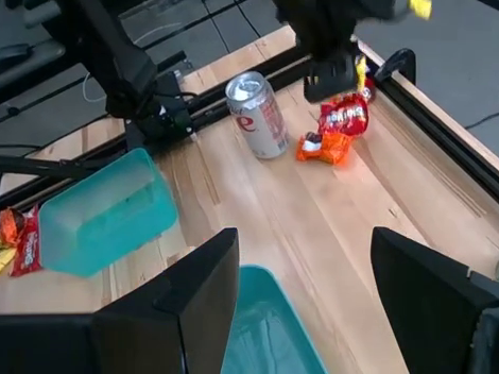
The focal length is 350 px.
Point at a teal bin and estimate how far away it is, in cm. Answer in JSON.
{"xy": [114, 210], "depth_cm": 56.8}
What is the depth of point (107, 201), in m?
0.570
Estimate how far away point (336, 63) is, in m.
0.370
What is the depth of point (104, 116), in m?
0.743
